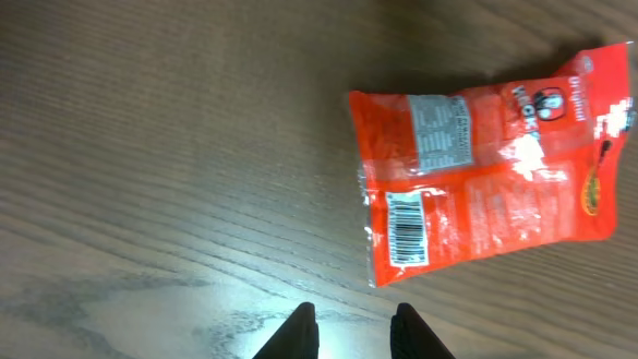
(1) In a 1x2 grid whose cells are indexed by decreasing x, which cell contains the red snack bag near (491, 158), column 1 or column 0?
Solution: Column 0.
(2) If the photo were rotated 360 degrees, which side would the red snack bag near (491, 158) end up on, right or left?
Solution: Right.
